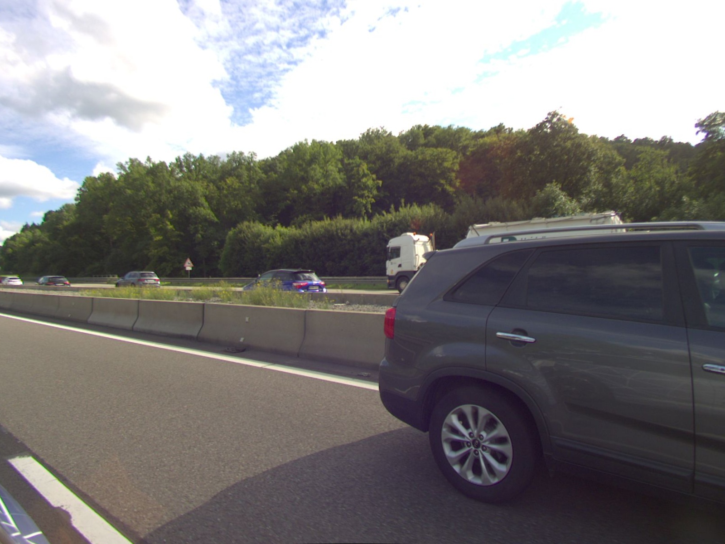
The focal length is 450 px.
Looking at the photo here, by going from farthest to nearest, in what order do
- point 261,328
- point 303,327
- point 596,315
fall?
point 261,328 > point 303,327 > point 596,315

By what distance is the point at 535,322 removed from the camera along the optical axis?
276 cm

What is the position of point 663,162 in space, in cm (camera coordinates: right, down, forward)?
(2618, -928, 3977)

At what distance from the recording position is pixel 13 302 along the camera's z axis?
21.9m

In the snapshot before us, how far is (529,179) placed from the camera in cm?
4624

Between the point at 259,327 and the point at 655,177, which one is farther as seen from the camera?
the point at 655,177

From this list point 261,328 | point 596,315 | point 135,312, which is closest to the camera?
point 596,315

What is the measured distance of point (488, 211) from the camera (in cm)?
4131

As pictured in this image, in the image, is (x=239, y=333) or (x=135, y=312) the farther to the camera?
(x=135, y=312)

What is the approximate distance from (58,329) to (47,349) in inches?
177

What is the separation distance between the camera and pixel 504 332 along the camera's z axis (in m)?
2.80

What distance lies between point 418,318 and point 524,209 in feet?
130

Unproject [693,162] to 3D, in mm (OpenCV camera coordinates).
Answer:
(35334, -11354, 48861)

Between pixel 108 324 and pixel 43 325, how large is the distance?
10.3ft

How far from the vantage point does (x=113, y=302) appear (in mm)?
13934

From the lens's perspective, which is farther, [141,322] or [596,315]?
[141,322]

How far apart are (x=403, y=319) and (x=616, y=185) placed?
44.6 meters

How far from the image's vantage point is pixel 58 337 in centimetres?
1176

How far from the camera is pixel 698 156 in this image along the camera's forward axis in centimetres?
4953

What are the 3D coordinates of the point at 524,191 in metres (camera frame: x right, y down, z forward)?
(15.52, -7.49, 43.61)

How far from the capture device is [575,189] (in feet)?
147

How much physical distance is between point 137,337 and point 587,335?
1174 centimetres

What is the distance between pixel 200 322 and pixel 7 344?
4683 millimetres
